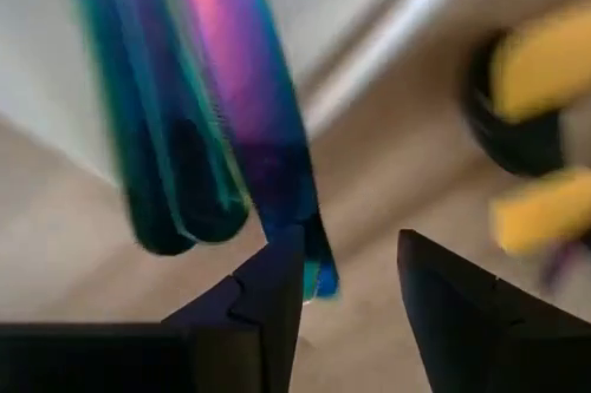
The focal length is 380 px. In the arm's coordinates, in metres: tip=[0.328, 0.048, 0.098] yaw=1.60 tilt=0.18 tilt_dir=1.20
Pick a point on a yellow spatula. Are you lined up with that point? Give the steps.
Yellow spatula: at (560, 54)
Spot straight below the gripper: (304, 146)
Gap right in the image ≈ 0.112 m
Gap up in the image ≈ 0.046 m
Image right, in the arm's axes = (cos(yaw), sin(yaw)) = (cos(1.60), sin(1.60)) = (-0.029, 1.000)
Image up, in the arm's axes = (-sin(yaw), cos(yaw)) = (-1.000, -0.029)
Move = gap right · image right + gap up · image up = 0.112 · (-0.029, 1.000) + 0.046 · (-1.000, -0.029) = (-0.049, 0.111) m
Goal = tip + move = (0.328, 0.048) + (-0.049, 0.111) = (0.279, 0.159) m
Length of the move = √((-0.049)² + 0.111²) = 0.121 m
Lined up (within 0.02 m)? 0.121 ≥ 0.02, so no
